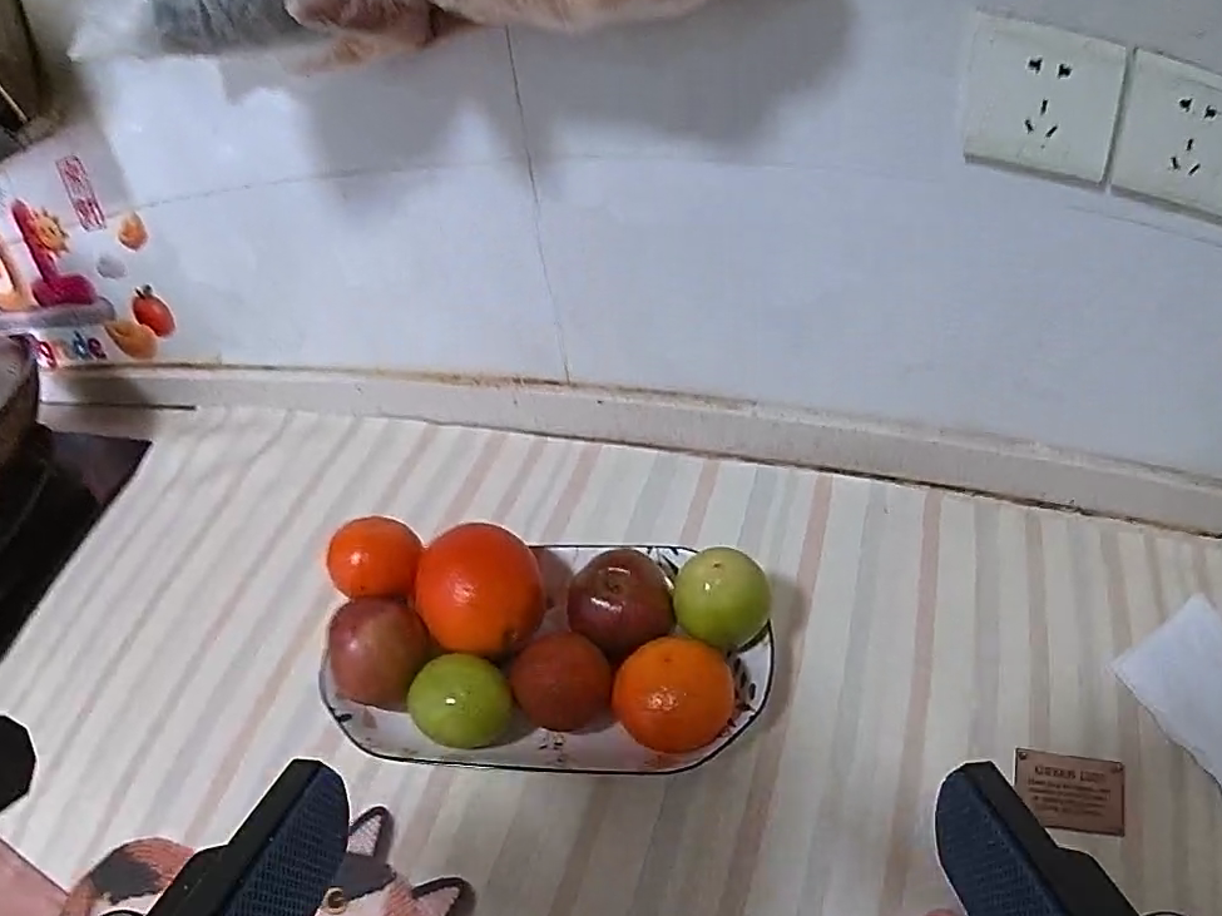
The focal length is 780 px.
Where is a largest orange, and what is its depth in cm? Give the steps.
Position in the image: (480, 599)
Edge pixels: (415, 579), (544, 599)
Span in pixels = √((544 - 415)² + (599 - 579)²) = 131 px
True span ≈ 7.6 cm
Depth = focal length · true span / span in pixels = 780 · 7.6 / 131 = 45.3 cm
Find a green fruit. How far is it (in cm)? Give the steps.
Position in the image: (717, 593)
Edge pixels: (678, 575), (767, 619)
Span in pixels = √((767 - 678)² + (619 - 575)²) = 99 px
True span ≈ 5.4 cm
Depth = focal length · true span / span in pixels = 780 · 5.4 / 99 = 42.5 cm
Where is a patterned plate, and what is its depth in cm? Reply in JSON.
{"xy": [605, 752], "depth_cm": 41.5}
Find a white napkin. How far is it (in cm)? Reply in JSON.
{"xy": [1191, 673], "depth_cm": 40.5}
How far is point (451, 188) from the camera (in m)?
0.474
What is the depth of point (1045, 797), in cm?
38.6
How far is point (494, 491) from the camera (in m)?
0.582
